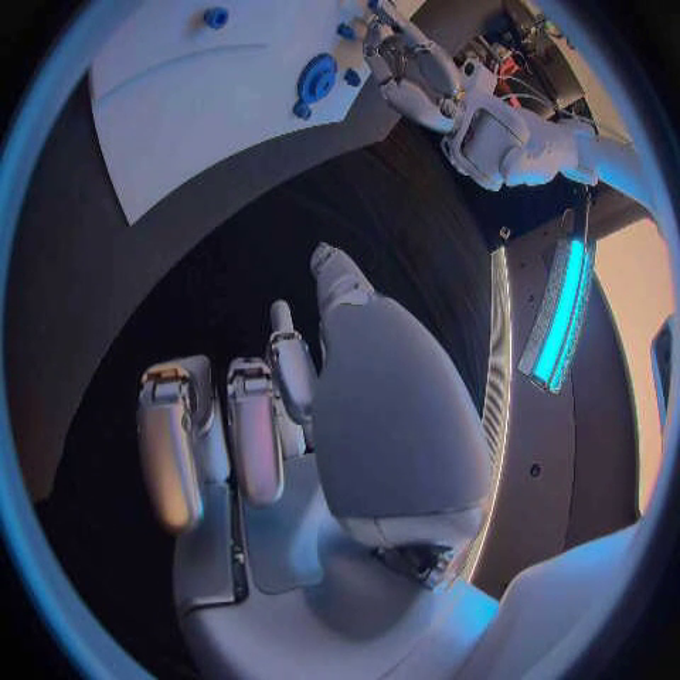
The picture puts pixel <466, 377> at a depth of 1178 millimetres.
